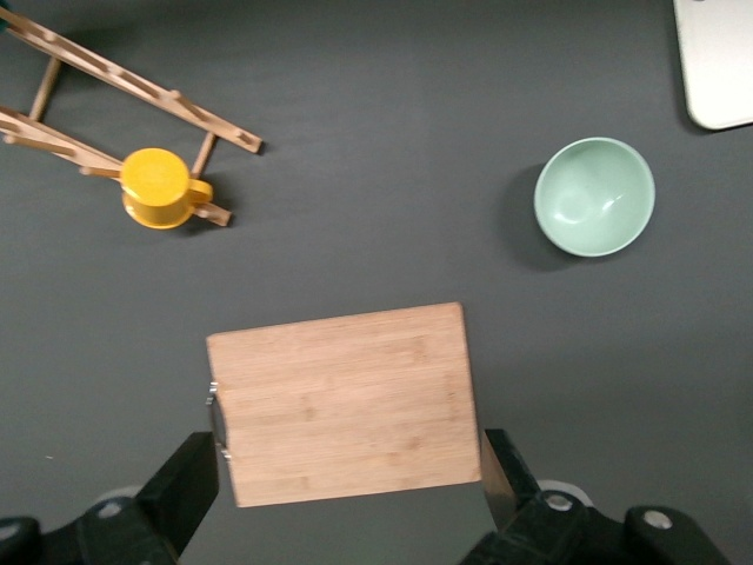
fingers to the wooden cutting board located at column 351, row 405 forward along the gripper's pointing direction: 42.1cm
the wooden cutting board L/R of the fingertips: Left
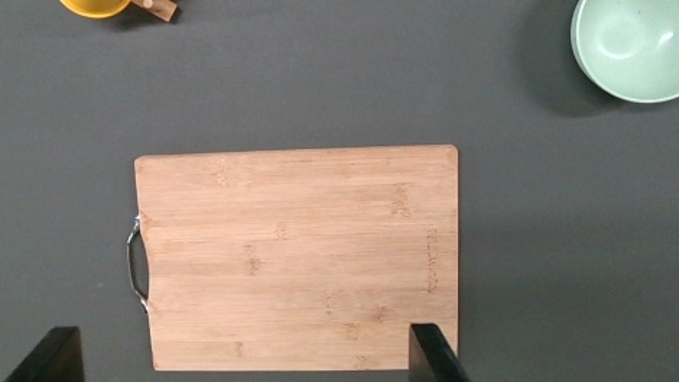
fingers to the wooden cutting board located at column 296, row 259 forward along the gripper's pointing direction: 41.6cm
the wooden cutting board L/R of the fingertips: Right
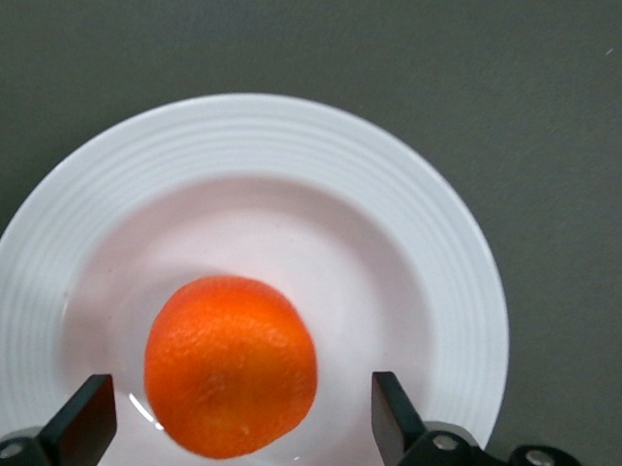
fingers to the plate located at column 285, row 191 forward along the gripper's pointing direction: 2.6cm
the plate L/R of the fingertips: Right
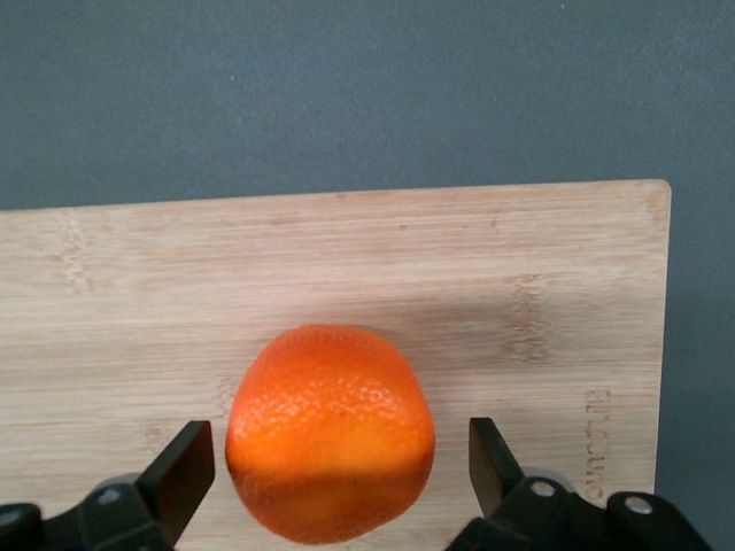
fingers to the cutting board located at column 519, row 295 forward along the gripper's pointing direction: 1.9cm
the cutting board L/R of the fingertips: Right
